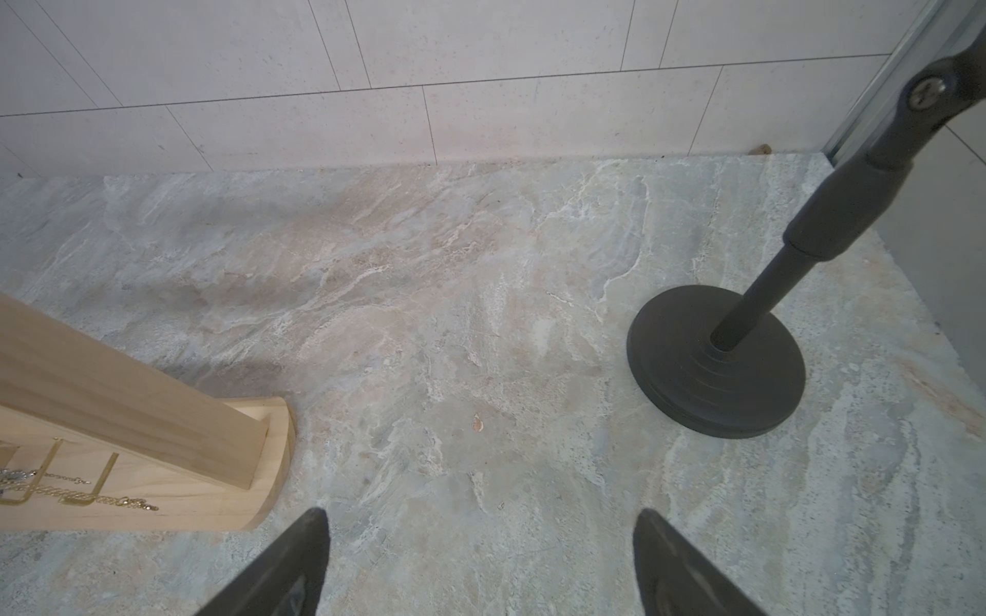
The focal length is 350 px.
The jewelry display stand at 125,452 lies to the gripper's left.
The forward offset of the jewelry display stand at 125,452 from the gripper's fingertips along the tool axis is six centimetres.
